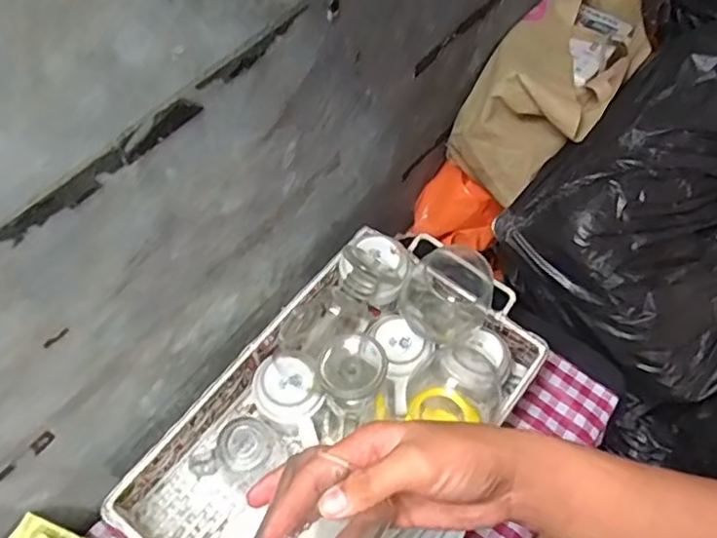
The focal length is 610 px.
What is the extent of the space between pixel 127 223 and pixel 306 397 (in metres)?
0.289

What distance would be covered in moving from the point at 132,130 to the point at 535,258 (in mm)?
483

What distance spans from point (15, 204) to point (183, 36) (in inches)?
5.42

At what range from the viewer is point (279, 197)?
1.879 ft

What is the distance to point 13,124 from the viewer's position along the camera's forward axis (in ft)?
1.019

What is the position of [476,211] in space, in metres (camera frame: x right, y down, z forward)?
(0.164, -0.081, 0.848)

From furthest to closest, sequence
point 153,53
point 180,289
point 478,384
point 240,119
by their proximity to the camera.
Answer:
point 478,384, point 180,289, point 240,119, point 153,53

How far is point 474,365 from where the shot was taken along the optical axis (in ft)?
2.092

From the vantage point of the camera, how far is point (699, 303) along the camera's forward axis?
2.257 ft

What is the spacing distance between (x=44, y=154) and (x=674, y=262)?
0.621 m

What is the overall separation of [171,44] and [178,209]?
5.14 inches

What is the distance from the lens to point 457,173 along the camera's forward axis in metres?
0.849

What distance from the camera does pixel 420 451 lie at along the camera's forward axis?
33.4cm

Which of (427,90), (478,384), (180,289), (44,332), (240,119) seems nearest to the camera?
(44,332)

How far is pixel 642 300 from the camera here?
661mm

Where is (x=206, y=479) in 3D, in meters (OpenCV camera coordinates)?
(-0.161, 0.222, 0.645)

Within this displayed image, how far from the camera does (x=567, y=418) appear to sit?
688 millimetres

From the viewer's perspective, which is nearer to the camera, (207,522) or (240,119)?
(240,119)

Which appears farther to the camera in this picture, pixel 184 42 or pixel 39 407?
pixel 39 407

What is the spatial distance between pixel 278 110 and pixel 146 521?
433mm

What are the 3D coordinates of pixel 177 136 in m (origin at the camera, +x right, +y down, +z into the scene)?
(-0.122, -0.089, 0.411)

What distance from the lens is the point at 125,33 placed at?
33.4cm
